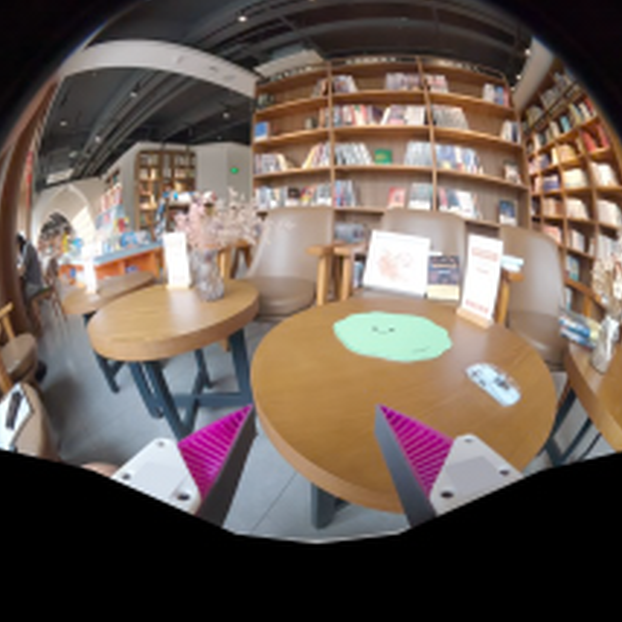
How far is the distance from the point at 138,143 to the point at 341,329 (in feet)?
17.975

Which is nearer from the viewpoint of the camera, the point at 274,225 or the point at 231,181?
the point at 274,225

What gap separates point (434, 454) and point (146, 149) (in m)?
5.757

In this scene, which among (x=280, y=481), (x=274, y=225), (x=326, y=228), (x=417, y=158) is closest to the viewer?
(x=280, y=481)

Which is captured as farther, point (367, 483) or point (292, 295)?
point (292, 295)

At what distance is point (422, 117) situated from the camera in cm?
145.9

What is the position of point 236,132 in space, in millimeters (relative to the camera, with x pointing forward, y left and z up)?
(4184, 1578, 3747)

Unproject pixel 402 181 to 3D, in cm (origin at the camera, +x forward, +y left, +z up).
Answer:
(204.2, -84.5, 120.8)

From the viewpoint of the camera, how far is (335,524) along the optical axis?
0.593 meters

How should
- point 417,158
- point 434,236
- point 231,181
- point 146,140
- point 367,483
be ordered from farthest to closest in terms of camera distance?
point 231,181
point 146,140
point 417,158
point 434,236
point 367,483

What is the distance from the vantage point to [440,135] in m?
1.551

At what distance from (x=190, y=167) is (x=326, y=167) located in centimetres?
418.2

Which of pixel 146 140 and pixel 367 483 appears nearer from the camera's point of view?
pixel 367 483

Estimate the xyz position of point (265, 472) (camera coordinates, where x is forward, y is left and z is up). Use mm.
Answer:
(805, 173, -603)

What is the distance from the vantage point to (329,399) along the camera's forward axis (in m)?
0.352

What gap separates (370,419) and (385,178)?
7.703 feet

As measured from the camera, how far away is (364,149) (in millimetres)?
1817

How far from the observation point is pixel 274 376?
40.7 centimetres

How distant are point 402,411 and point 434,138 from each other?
2324 millimetres

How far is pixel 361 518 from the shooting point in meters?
0.603

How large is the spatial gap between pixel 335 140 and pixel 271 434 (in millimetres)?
2397

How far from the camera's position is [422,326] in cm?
56.2

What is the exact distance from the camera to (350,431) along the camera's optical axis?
0.292 meters
